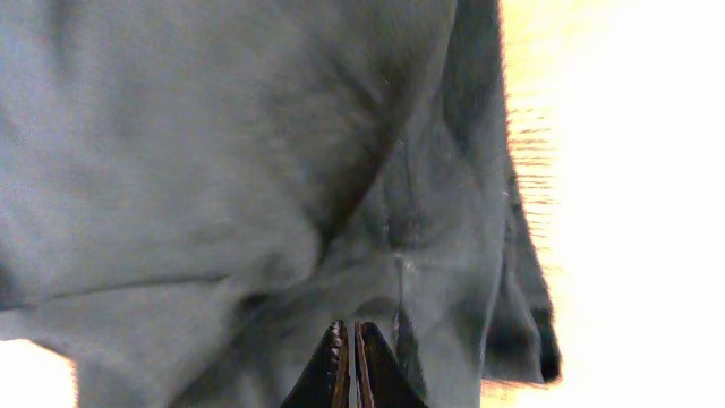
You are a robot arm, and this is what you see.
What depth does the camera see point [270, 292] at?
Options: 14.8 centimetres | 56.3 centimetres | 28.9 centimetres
14.8 centimetres
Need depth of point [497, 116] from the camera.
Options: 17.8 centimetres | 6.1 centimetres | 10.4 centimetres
10.4 centimetres
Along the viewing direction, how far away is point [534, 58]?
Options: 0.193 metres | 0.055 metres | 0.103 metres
0.103 metres
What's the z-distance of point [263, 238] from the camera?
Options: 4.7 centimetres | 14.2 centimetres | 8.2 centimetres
14.2 centimetres
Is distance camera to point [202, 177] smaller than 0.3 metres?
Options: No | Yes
Yes
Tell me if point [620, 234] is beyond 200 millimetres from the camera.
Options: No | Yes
No
